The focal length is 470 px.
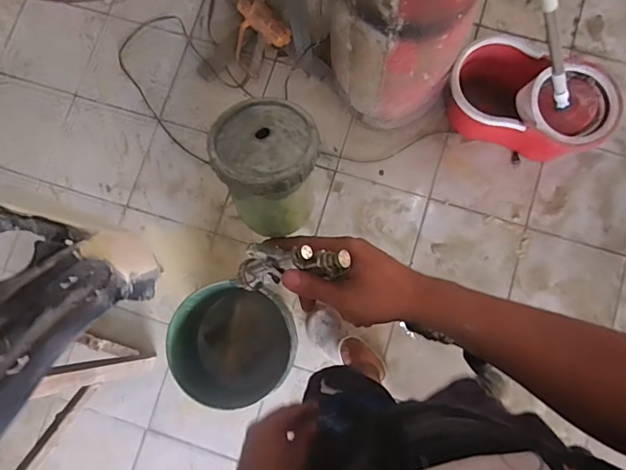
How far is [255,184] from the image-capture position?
357 millimetres

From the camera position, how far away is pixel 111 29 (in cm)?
158.3

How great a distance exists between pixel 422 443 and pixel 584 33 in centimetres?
162.3

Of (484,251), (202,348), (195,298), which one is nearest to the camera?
(195,298)

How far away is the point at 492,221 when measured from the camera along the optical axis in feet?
4.47

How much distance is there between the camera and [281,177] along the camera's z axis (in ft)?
1.17

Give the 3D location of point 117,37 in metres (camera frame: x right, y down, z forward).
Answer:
(-0.661, -0.666, 1.573)

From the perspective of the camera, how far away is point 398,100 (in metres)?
1.33

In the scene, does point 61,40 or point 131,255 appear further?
point 61,40

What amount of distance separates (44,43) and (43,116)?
0.27 meters

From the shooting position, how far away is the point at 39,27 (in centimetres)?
161.0

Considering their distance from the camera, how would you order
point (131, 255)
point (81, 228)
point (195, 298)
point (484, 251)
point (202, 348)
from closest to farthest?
point (81, 228), point (131, 255), point (195, 298), point (202, 348), point (484, 251)

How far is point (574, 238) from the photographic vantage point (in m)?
1.37

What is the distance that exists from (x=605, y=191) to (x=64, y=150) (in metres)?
1.73

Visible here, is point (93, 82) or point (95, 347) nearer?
point (95, 347)

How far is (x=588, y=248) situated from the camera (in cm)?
137.3

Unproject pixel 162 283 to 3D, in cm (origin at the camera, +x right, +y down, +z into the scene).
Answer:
(-44.9, 14.5, 139.6)

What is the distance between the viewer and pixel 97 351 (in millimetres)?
1366

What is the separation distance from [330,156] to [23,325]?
1.05 metres

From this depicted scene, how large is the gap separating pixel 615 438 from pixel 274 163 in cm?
34.1

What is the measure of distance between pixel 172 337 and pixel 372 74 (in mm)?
819

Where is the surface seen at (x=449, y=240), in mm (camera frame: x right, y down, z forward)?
(419, 17, 1429)

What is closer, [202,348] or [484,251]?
[202,348]
